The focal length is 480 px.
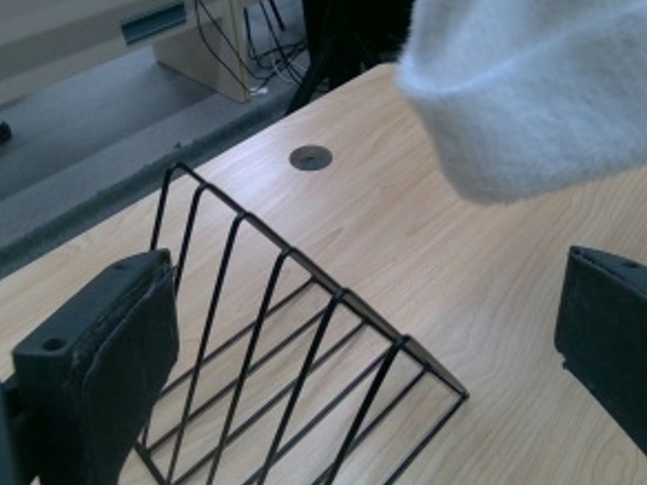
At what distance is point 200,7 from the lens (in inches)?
58.59

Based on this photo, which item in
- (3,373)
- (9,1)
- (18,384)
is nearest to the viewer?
(18,384)

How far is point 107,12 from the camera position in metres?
1.29

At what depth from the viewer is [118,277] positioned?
3.14 inches

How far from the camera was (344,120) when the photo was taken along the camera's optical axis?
1.962 feet

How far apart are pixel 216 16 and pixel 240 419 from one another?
1510mm

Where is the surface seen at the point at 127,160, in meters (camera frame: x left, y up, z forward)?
(0.634, 0.265, 1.544)

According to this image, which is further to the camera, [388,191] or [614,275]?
[388,191]

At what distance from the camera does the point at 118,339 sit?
0.233 ft

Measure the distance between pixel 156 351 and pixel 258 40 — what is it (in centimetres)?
211.5

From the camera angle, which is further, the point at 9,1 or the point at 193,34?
the point at 193,34

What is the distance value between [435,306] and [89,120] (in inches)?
66.00

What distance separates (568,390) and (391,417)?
130 millimetres

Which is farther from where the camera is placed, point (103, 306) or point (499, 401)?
point (499, 401)

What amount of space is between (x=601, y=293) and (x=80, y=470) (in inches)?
3.36

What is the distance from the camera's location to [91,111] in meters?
1.75

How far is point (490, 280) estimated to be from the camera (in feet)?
1.37

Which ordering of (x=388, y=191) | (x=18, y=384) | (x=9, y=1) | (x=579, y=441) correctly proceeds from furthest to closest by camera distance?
(x=9, y=1)
(x=388, y=191)
(x=579, y=441)
(x=18, y=384)

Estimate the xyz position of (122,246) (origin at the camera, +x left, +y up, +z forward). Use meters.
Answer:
(0.192, -0.004, 0.457)

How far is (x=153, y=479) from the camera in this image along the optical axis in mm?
309

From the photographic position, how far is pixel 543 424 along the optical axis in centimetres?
32.9

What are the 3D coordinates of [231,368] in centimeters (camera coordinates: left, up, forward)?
(7.0, -9.6, 36.3)

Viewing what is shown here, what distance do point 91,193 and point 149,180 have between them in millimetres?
171
